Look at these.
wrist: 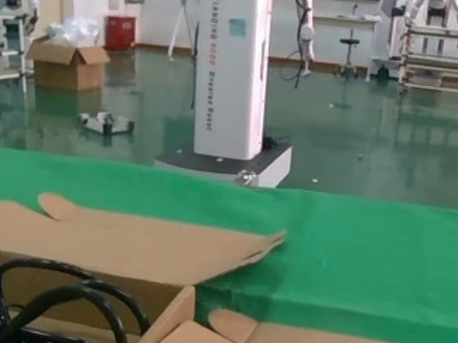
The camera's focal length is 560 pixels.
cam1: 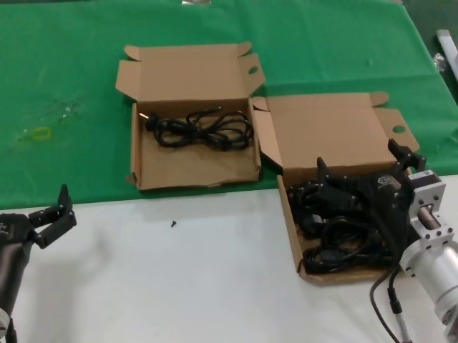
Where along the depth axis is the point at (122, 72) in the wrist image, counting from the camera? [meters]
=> about 6.33 m
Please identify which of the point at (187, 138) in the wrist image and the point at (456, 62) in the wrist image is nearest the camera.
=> the point at (187, 138) in the wrist image
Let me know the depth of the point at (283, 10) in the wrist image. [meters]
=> about 6.32 m
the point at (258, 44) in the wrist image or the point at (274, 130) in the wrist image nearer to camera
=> the point at (258, 44) in the wrist image
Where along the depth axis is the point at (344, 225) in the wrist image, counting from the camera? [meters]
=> about 0.69 m
